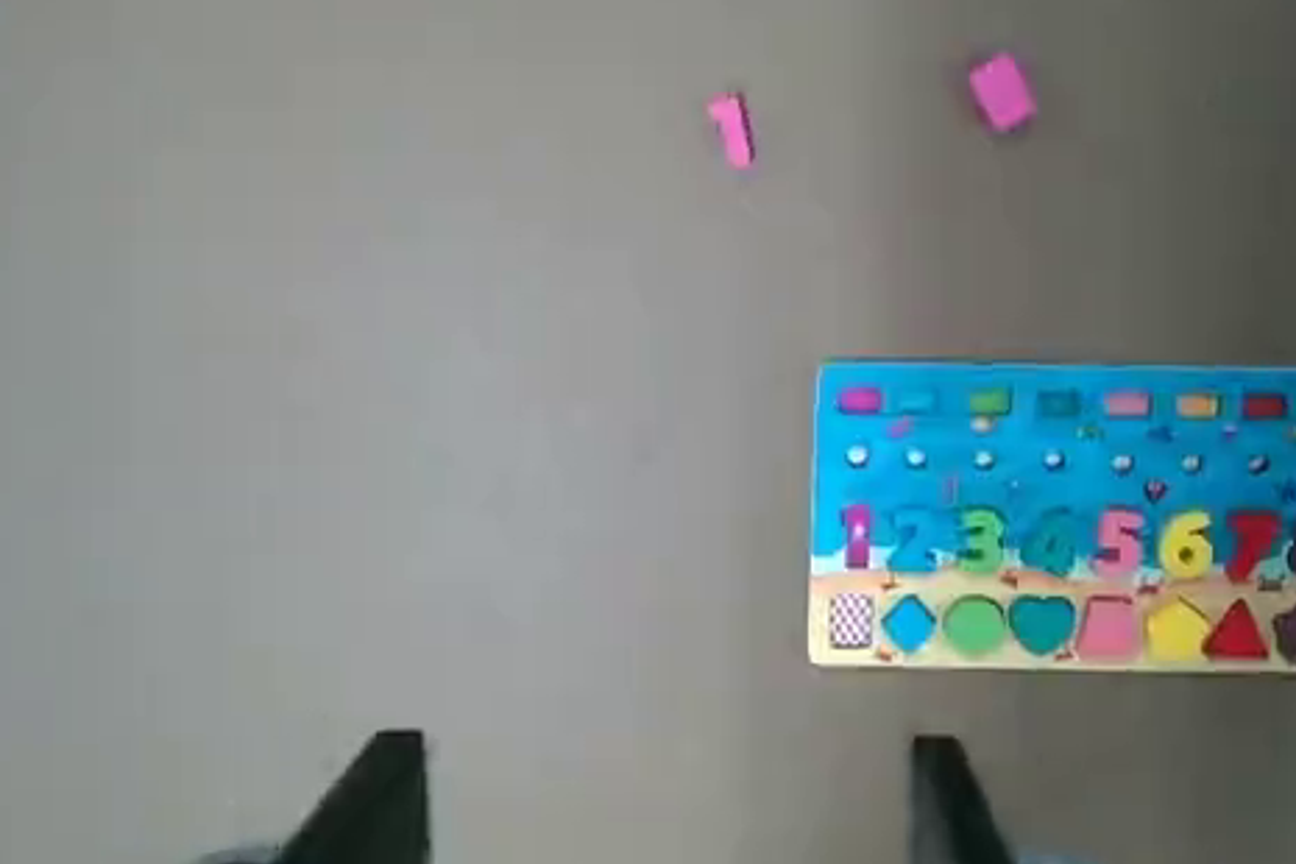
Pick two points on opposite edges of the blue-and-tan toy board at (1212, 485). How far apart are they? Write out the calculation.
Physical span ≈ 17.7 cm
Edge pixels: (1210, 669), (1214, 368)
Span in the image = √((1214 - 1210)² + (669 - 368)²) = 301 px
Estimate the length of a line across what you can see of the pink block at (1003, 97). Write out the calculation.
Physical span ≈ 3.6 cm
Edge pixels: (986, 62), (1018, 126)
Span in the image = √((1018 - 986)² + (126 - 62)²) = 72 px
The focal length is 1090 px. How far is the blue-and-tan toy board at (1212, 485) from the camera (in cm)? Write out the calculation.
Depth = focal length × physical span / span in the image = 1090 × 17.7 / 301 = 64.1 cm
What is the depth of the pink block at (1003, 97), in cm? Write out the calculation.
Depth = focal length × physical span / span in the image = 1090 × 3.6 / 72 = 54.5 cm
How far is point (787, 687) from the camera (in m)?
0.632
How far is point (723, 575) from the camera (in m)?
0.618
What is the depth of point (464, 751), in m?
0.645
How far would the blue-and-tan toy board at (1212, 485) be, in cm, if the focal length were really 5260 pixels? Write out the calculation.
Depth = focal length × physical span / span in the image = 5260 × 17.7 / 301 = 309.3 cm
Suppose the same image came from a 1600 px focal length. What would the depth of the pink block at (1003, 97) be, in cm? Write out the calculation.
Depth = focal length × physical span / span in the image = 1600 × 3.6 / 72 = 80.0 cm
